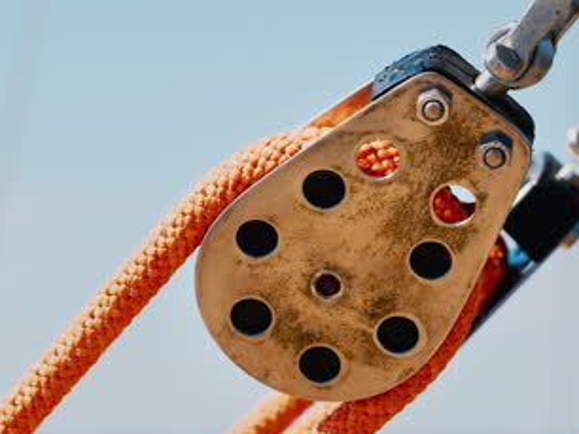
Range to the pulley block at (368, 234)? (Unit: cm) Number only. 63
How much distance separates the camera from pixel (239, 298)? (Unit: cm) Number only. 64
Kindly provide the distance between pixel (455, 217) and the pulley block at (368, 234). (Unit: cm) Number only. 3
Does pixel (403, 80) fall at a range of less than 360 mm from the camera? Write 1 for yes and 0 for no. 0
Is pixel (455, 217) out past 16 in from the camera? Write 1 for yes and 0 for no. 1
